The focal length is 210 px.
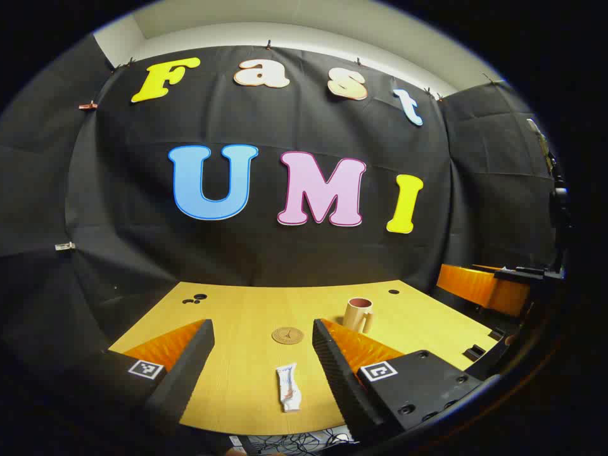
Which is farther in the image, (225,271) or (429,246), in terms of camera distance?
(429,246)

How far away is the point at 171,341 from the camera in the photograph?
0.09 m

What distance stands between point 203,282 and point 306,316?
1.494 feet

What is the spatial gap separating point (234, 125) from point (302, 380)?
91.3 centimetres

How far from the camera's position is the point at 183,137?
1.950 ft

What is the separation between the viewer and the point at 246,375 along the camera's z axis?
0.30m

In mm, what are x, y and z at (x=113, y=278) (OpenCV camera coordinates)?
(-757, 233, 521)

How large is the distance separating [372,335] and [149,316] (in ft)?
2.17

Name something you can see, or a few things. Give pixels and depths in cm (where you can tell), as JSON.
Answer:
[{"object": "white toothpaste tube", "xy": [289, 388]}, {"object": "round brown coaster", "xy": [287, 335], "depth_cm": 48.3}, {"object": "beige cup", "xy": [359, 315], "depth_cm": 52.1}, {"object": "wooden desktop", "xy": [241, 310], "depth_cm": 58.6}]

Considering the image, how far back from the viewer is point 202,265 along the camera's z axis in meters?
0.72

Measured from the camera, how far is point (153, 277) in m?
0.64

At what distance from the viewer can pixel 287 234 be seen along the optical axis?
30.74 inches

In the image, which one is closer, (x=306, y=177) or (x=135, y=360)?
(x=135, y=360)

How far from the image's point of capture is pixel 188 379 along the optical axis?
6.2 centimetres

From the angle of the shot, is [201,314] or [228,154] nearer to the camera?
[201,314]

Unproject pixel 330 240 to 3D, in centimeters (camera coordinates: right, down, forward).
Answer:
(11.2, 6.0, 83.1)

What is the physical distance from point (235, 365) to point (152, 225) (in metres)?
0.63

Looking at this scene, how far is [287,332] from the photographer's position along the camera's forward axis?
50.0cm
